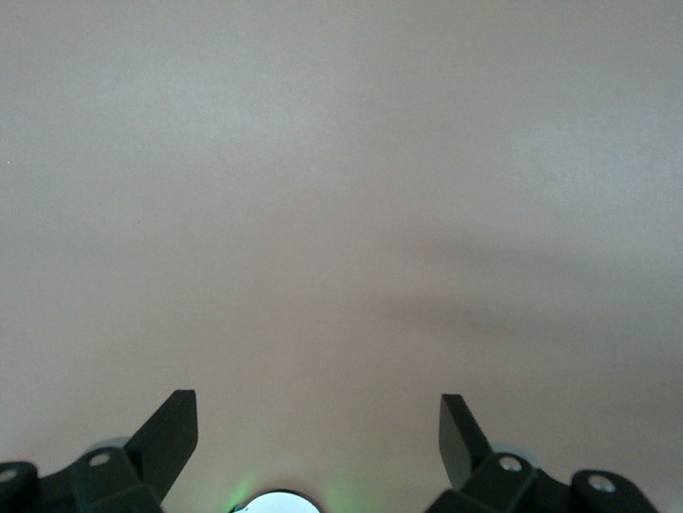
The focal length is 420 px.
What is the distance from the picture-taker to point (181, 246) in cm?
60.0

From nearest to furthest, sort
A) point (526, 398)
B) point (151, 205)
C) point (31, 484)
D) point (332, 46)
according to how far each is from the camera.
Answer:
point (31, 484) < point (332, 46) < point (151, 205) < point (526, 398)

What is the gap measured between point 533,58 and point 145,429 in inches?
23.70

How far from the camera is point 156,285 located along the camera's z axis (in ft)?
2.016

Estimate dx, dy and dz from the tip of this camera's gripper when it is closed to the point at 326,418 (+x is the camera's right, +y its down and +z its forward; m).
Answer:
(-0.020, 0.187, 0.490)

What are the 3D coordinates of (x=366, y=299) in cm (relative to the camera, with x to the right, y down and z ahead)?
(3.2, 5.7, 61.1)

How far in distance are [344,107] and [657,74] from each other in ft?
1.348

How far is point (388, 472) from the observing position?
672 millimetres

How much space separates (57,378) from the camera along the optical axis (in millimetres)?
652

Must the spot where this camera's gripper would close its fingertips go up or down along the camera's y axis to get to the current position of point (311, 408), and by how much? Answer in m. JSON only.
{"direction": "down", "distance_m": 0.170}

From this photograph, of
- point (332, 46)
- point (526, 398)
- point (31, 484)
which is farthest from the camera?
point (526, 398)

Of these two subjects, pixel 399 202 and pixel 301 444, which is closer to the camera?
pixel 399 202

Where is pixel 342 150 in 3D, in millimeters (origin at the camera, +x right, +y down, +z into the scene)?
(-4, -151, 566)

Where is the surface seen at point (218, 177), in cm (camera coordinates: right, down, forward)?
(-17.7, -11.6, 57.8)

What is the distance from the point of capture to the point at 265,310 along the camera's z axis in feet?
2.027

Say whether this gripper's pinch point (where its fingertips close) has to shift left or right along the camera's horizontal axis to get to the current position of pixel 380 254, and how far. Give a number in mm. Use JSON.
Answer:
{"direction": "right", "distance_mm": 61}

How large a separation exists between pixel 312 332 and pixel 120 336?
29.7cm

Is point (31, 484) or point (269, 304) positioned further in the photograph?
point (269, 304)

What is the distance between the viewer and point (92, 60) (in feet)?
1.798

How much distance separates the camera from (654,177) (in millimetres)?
563

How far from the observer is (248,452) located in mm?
672

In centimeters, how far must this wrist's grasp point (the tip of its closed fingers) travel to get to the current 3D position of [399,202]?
44.7

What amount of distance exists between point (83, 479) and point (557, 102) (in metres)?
0.623

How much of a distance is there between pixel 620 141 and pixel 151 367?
756 mm

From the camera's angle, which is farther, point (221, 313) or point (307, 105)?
point (221, 313)

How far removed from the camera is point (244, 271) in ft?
1.988

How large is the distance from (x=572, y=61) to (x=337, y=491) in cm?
72.7
